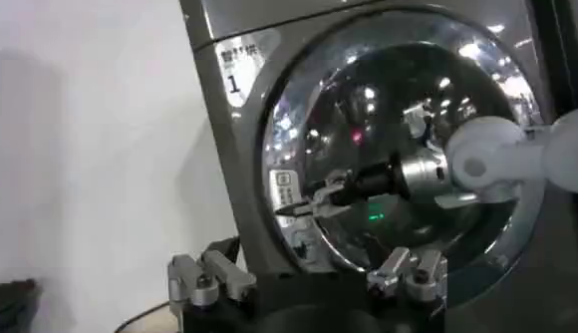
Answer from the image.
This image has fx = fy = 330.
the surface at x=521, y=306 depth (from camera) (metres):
0.7
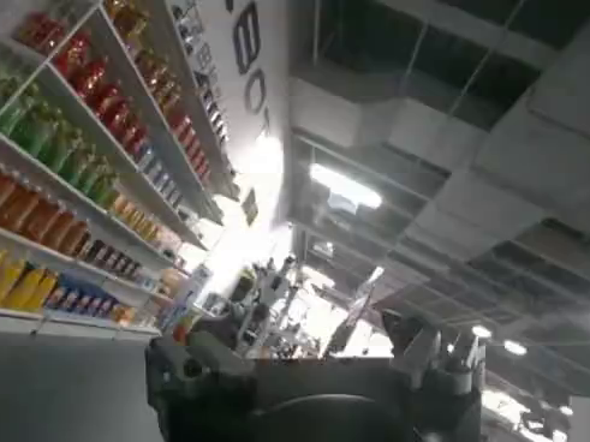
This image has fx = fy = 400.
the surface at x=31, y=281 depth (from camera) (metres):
2.0
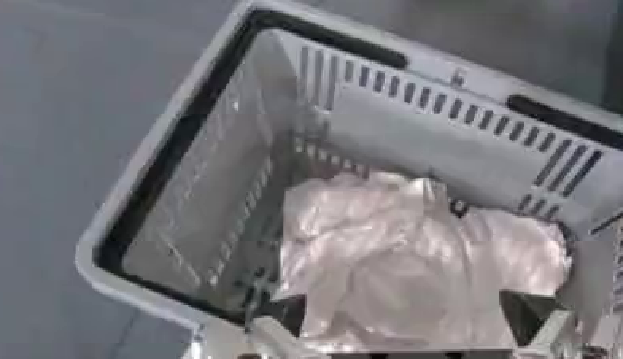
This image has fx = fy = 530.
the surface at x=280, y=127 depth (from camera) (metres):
0.6
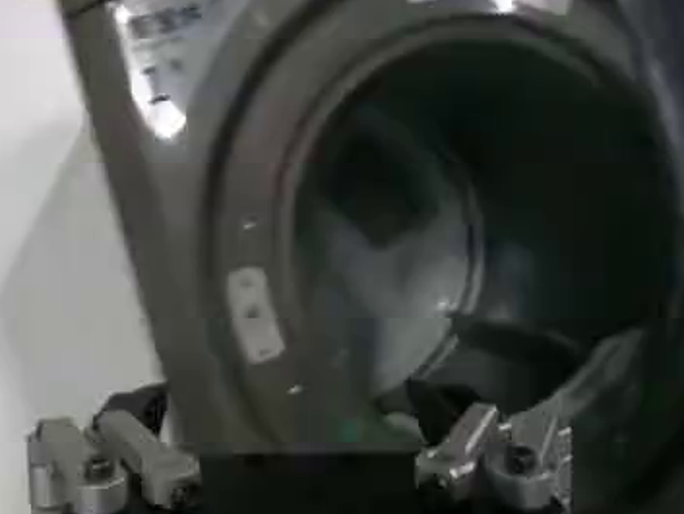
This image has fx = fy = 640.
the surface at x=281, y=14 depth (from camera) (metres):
0.6
